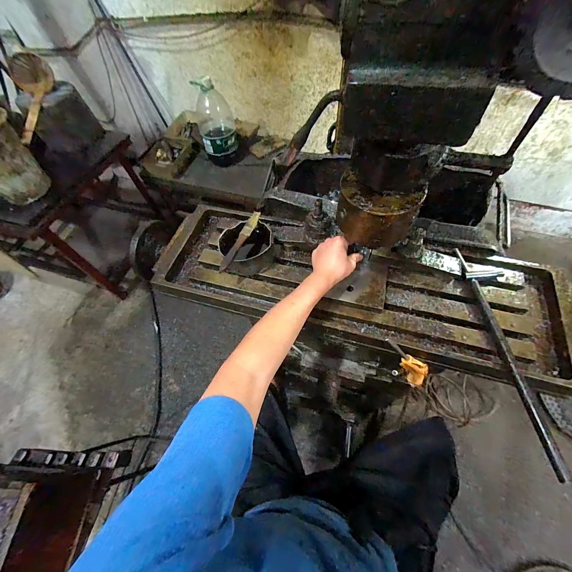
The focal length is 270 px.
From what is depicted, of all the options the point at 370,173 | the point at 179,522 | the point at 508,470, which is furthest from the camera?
the point at 508,470

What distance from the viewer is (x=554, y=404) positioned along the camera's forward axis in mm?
1160

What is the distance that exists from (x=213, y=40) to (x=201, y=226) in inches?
51.47

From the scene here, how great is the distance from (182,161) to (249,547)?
1.532 metres

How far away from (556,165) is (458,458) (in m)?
1.465

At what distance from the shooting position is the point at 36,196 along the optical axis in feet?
3.436

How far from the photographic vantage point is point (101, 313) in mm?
1498

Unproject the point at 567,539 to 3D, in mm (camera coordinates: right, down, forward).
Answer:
(1048, 944, 1000)

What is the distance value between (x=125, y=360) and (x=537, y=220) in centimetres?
244.4

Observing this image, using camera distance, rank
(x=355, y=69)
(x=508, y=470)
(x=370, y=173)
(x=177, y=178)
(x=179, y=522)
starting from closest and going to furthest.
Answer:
1. (x=179, y=522)
2. (x=355, y=69)
3. (x=370, y=173)
4. (x=508, y=470)
5. (x=177, y=178)

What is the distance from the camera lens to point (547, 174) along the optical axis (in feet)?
4.488

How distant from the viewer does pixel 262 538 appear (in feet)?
0.897

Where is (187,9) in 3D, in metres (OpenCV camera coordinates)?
(-0.473, -1.330, 1.294)

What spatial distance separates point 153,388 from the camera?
131.0 cm

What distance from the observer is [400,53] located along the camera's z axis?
8.76 inches

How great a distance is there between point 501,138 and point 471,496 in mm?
1562

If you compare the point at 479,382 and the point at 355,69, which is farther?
the point at 479,382

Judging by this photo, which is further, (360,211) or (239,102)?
(239,102)

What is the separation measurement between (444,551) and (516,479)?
38.1 cm

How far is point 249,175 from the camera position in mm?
1456

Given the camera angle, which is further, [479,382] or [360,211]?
[479,382]

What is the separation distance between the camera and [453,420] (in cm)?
115.9

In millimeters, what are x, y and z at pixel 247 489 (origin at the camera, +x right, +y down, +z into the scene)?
(-72, 379, 500)
